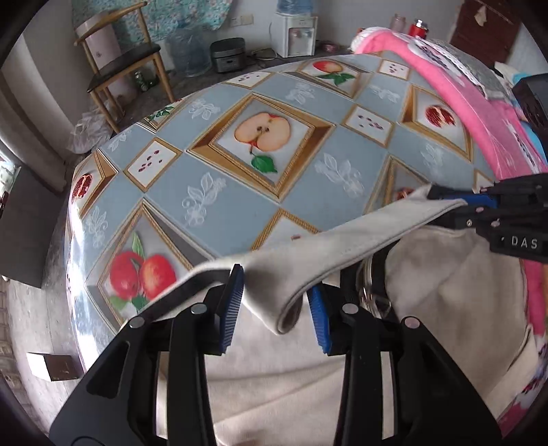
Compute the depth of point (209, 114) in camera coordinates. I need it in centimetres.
25.3 centimetres
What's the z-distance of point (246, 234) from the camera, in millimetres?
184 millimetres
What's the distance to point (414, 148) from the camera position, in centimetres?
22.5 centimetres
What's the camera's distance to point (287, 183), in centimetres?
20.5 centimetres
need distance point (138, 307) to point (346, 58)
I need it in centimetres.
52.6 centimetres
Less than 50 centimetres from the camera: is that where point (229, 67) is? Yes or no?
No
